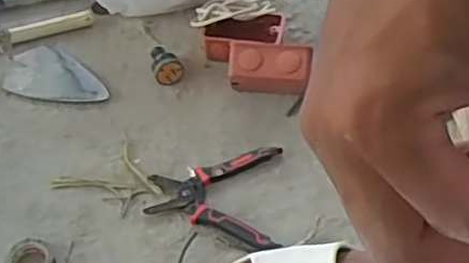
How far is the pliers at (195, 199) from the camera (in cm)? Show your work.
Edge pixels: (143, 212), (282, 149)
Actual size across the line of sight ≈ 17.6 cm
Apparent size = √((282 − 143)² + (212 − 149)²) = 153 px
Focal length ≈ 680 px
Distance from the camera = focal length × actual size ÷ apparent size = 680 × 17.6 ÷ 153 = 78.2 cm
